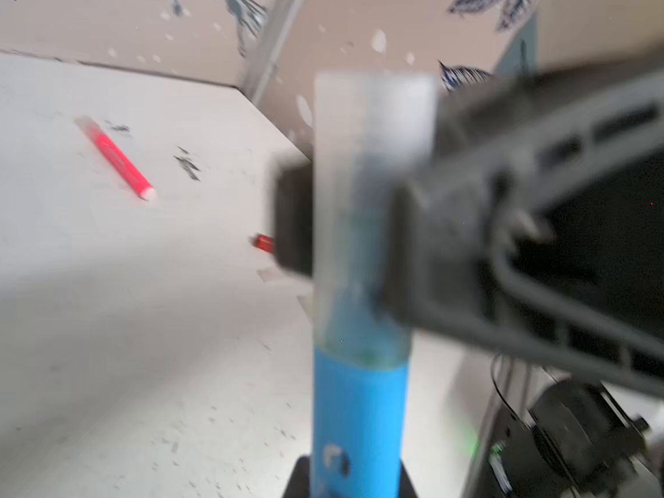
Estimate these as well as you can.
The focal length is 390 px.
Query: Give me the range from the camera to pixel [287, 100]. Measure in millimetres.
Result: 846 millimetres
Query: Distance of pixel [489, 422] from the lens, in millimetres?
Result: 488 millimetres
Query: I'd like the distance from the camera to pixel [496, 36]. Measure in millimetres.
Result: 602 millimetres
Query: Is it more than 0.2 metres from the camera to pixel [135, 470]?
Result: Yes
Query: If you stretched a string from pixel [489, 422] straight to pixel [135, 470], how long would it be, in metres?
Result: 0.406 metres
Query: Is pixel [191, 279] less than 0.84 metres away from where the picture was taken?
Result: Yes
